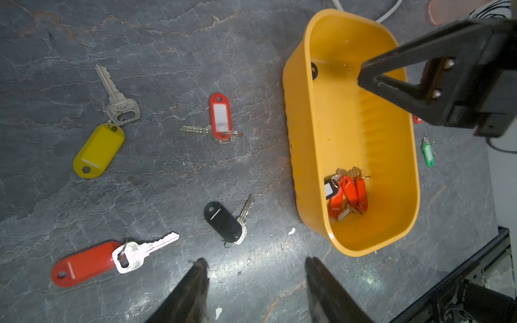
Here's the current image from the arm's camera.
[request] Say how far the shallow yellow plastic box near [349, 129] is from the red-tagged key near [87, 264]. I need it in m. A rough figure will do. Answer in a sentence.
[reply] The distance separating the shallow yellow plastic box near [349, 129] and the red-tagged key near [87, 264] is roughly 0.34 m.
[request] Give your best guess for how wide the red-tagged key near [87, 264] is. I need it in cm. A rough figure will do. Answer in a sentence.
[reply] The width across the red-tagged key near [87, 264] works out to 2 cm.
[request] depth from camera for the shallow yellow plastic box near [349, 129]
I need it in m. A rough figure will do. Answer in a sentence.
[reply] From the viewpoint of this photo, the shallow yellow plastic box near [349, 129] is 0.28 m away.
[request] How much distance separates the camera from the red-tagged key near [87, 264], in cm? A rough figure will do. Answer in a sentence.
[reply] The depth of the red-tagged key near [87, 264] is 15 cm.
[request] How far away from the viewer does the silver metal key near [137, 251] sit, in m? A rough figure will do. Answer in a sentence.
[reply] The distance between the lens and the silver metal key near [137, 251] is 0.16 m.
